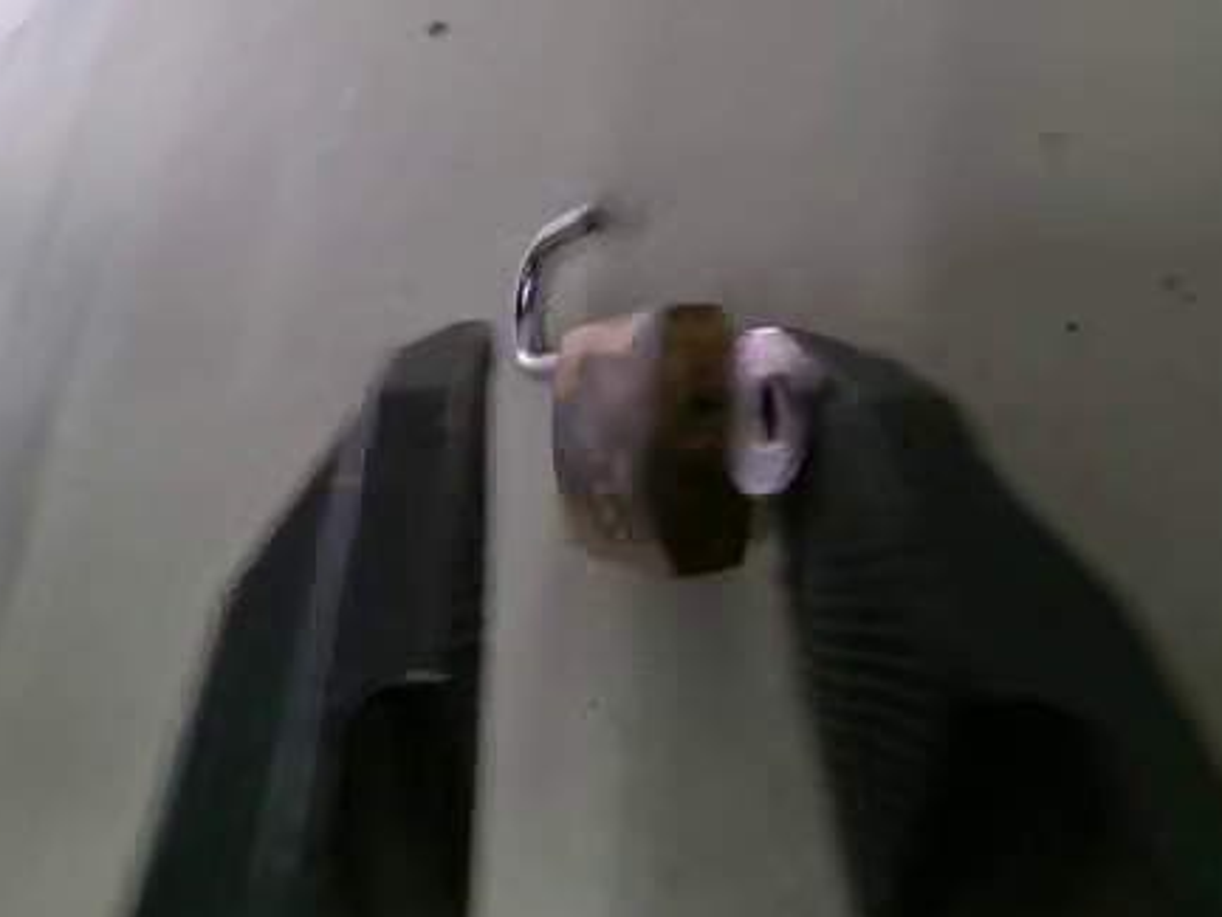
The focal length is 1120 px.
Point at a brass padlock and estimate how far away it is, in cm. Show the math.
Position in the image: (675, 410)
Edges: (567, 505), (701, 306)
Size in the image = √((701 − 567)² + (505 − 306)²) = 240 px
True size ≈ 2.2 cm
Depth = focal length × true size / size in the image = 1120 × 2.2 / 240 = 10.3 cm
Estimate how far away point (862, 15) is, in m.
0.116
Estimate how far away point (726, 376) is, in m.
0.095
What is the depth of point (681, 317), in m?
0.102
